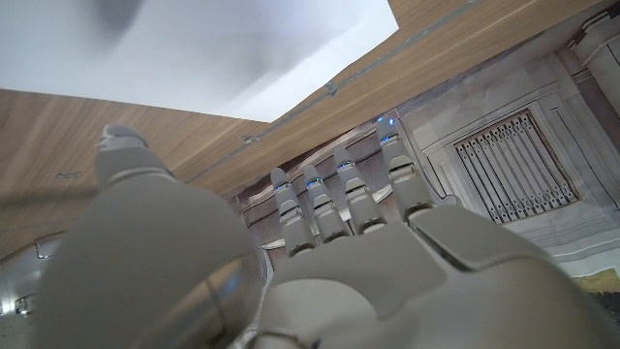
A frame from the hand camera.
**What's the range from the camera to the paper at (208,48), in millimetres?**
174

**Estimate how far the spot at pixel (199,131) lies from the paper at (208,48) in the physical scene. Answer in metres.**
0.140

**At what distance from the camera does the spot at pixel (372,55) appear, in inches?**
10.7

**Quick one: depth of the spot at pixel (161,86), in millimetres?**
194

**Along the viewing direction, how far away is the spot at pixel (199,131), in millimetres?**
292

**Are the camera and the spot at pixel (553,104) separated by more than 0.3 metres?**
Yes.

